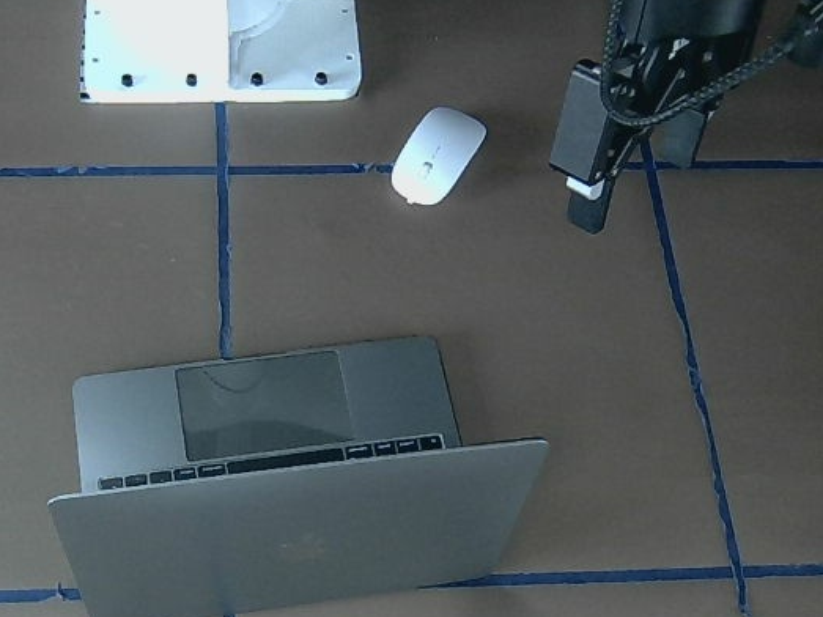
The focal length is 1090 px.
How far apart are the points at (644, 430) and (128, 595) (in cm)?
45.3
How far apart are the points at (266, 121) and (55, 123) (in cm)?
19.7
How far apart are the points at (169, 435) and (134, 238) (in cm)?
20.0
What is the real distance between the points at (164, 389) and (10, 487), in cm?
14.5
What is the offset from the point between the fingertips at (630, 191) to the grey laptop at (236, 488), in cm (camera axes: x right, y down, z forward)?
-23.2, 17.5, 1.5
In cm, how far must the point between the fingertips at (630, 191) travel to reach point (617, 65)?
11.2
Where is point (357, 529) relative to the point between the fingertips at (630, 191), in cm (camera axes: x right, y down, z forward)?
-15.6, 20.4, 8.1
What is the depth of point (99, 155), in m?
1.00
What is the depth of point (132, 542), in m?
0.69
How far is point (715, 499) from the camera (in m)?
0.89
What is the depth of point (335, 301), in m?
0.95
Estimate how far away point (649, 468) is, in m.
0.89
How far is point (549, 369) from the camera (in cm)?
92.8
